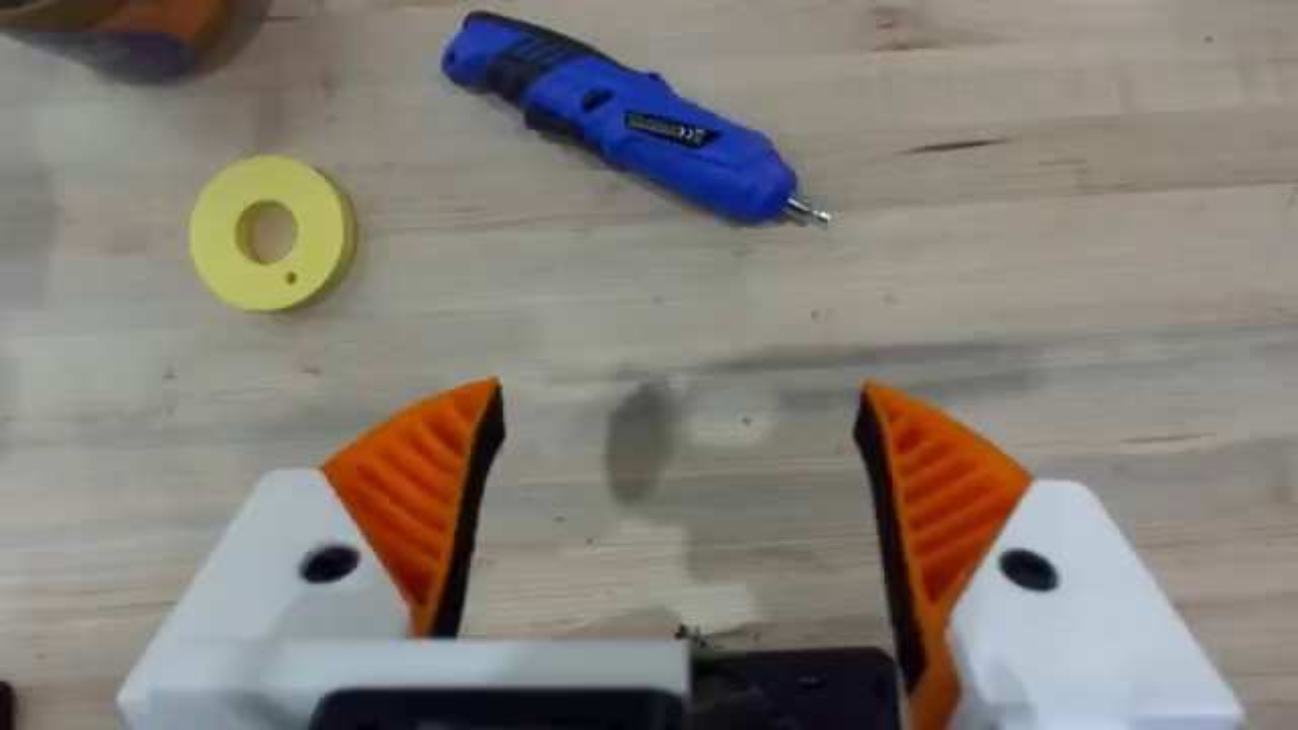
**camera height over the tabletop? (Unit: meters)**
0.425 meters.

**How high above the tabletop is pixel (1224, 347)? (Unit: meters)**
0.000 meters.

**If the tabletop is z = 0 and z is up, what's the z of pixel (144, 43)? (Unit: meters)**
0.046 meters.

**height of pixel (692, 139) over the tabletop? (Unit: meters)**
0.042 meters.

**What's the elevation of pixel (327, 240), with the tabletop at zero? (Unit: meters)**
0.015 meters.

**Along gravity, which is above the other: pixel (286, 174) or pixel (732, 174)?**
Pixel (732, 174).

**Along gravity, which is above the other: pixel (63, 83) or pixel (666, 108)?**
Pixel (666, 108).

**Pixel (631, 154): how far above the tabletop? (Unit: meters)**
0.034 meters.

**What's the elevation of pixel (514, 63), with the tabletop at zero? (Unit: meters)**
0.032 meters.

